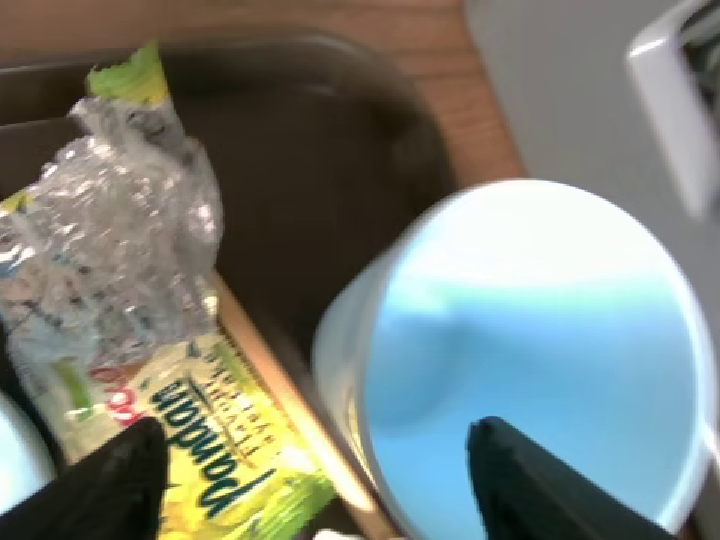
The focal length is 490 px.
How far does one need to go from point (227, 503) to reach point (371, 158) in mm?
129

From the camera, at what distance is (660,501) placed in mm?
111

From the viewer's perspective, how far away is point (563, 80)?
0.188 metres

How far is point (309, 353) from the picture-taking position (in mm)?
166

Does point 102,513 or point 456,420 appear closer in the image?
point 102,513

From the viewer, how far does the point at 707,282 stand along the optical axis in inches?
6.42

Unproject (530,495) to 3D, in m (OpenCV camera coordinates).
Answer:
(0.025, 0.033, 0.073)

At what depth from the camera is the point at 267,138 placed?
0.176 m

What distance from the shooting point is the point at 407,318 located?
17.1cm

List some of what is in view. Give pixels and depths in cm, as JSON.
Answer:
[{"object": "light-blue cup", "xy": [528, 360], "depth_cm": 15.1}, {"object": "yellow-green foil wrapper", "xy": [123, 300], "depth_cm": 13.2}, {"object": "wooden chopstick", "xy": [273, 392], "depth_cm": 15.4}]

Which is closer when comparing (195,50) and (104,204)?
(104,204)

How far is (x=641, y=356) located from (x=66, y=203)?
0.154m

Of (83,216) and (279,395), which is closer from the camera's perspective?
(83,216)

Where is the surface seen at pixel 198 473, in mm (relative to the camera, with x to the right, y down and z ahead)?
(-48, 60, 140)

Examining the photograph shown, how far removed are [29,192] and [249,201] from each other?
0.067m

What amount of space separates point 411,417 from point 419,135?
109 millimetres

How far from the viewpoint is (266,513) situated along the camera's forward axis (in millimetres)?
145

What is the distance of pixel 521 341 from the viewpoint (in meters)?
0.152
